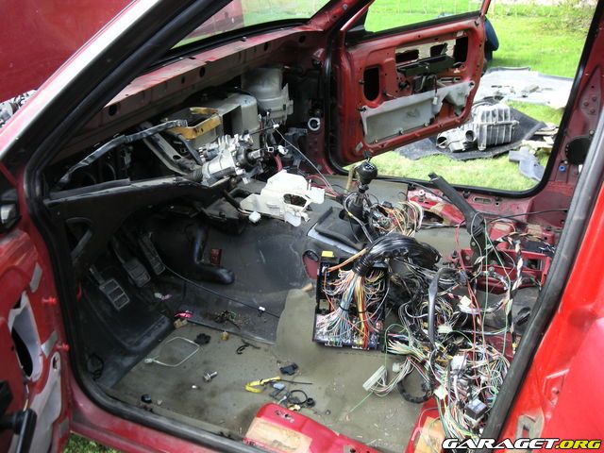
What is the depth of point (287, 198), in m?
1.62
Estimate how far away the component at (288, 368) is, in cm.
146.3
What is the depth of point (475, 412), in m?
1.17
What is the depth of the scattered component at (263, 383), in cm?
141.0
